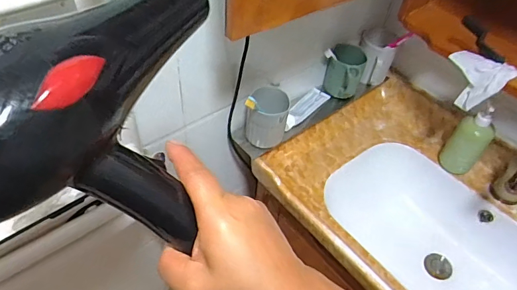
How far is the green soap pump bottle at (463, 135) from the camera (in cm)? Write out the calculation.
Endpoints: (492, 105), (446, 171)
True size ~ 17.7 cm
Size in pixels = sqrt((492 - 446)**2 + (171 - 105)**2) = 80 px
Focal length ~ 390 px
Distance = focal length * true size / size in pixels = 390 * 17.7 / 80 = 86.3 cm
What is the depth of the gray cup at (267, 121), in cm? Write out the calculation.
Endpoints: (266, 86), (266, 148)
True size ~ 13.1 cm
Size in pixels = 148 - 86 = 62 px
Distance = focal length * true size / size in pixels = 390 * 13.1 / 62 = 82.4 cm
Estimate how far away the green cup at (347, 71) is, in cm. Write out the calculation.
Endpoints: (344, 43), (344, 99)
True size ~ 13.4 cm
Size in pixels = 99 - 43 = 56 px
Distance = focal length * true size / size in pixels = 390 * 13.4 / 56 = 93.3 cm
